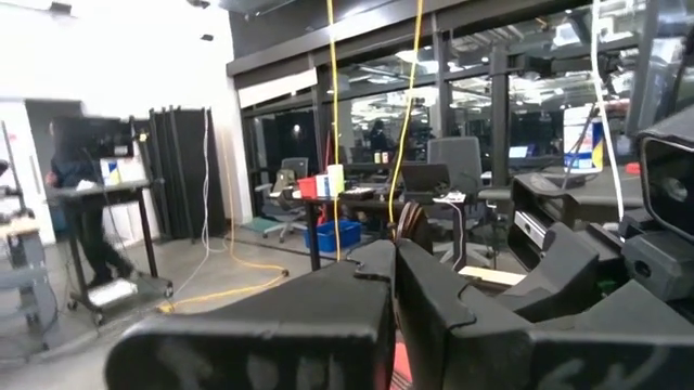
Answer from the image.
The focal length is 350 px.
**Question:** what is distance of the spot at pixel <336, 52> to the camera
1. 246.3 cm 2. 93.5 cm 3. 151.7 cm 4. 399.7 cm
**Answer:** 4

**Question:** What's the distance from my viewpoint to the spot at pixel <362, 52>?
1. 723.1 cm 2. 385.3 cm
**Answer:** 2

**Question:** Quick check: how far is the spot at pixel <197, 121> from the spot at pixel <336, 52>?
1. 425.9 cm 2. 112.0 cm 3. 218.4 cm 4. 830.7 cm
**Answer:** 3

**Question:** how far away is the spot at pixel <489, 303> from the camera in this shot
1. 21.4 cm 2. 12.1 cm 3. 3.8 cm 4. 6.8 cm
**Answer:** 4

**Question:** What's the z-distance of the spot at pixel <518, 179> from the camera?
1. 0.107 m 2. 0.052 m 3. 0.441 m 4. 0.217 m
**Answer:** 4

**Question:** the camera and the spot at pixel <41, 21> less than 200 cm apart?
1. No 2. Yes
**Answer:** 1

